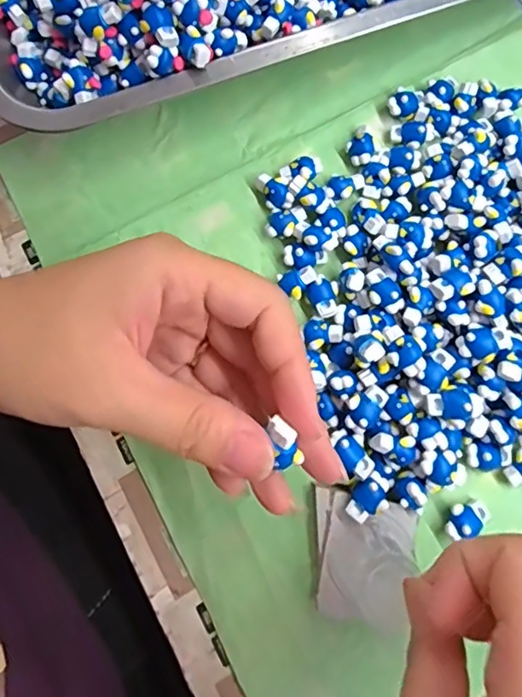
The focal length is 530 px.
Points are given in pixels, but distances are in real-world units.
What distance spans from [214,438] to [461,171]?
0.175 m

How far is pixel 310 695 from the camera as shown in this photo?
0.888ft

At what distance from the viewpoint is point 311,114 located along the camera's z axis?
10.55 inches

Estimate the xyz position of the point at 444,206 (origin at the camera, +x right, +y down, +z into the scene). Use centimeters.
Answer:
(9.0, -7.1, 25.1)

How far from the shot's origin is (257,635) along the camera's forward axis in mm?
268

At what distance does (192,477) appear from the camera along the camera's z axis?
0.874 feet

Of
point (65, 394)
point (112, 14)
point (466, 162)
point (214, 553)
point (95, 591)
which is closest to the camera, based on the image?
point (65, 394)

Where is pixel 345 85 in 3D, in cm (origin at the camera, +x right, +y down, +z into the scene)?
(4.7, -14.5, 26.8)

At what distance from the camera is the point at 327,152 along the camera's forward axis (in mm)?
267

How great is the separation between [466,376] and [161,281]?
0.154 metres

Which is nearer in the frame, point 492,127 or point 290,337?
point 290,337

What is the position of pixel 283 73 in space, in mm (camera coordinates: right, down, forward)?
(13, -151, 266)

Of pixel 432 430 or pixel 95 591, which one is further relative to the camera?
pixel 95 591

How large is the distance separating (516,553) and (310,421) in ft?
0.231

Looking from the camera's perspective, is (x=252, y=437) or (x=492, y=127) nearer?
(x=252, y=437)

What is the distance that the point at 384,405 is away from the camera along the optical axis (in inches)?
9.86

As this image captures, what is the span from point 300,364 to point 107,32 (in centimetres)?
17.2

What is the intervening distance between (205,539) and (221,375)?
10.0 cm

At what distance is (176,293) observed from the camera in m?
0.169

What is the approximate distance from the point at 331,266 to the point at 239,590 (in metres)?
0.153

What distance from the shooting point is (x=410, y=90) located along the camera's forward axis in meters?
0.264

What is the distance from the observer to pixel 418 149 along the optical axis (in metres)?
0.261

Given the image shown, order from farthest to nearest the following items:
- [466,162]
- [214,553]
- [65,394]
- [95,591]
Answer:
[95,591]
[214,553]
[466,162]
[65,394]
